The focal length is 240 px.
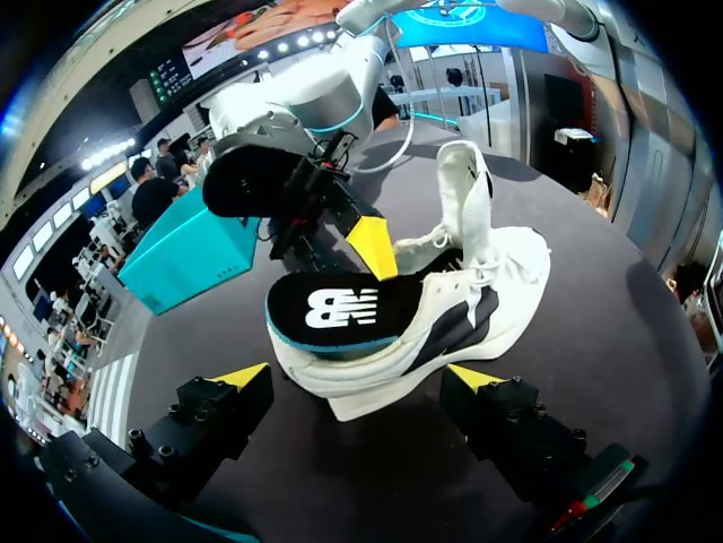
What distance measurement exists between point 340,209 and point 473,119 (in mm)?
2166

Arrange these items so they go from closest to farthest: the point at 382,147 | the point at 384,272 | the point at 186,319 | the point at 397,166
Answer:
the point at 384,272
the point at 186,319
the point at 397,166
the point at 382,147

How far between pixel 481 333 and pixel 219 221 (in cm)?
38.4

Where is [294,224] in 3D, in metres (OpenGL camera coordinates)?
(-0.055, 0.045, -0.194)

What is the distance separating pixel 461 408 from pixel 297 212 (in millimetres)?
176

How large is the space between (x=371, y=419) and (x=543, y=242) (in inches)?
9.82

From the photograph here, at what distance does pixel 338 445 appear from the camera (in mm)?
177

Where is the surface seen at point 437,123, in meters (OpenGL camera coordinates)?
(1.397, 2.718, -3.447)

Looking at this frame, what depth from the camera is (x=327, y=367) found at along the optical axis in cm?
14.6

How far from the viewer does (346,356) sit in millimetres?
146

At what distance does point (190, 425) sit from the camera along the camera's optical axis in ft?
0.146

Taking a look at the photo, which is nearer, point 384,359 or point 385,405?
point 384,359

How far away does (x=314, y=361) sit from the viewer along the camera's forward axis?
0.146 meters

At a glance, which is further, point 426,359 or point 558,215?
point 558,215

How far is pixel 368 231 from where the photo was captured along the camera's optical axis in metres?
0.144

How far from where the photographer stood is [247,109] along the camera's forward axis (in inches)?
7.49

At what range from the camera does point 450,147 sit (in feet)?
0.450

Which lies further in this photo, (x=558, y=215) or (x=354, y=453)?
(x=558, y=215)

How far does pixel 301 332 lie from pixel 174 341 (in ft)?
1.243

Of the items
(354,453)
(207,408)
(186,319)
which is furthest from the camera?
(186,319)

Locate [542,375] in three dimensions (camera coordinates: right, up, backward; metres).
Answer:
(0.173, -0.092, -0.162)

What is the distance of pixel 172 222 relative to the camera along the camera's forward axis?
546mm

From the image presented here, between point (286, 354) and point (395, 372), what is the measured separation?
7.5cm
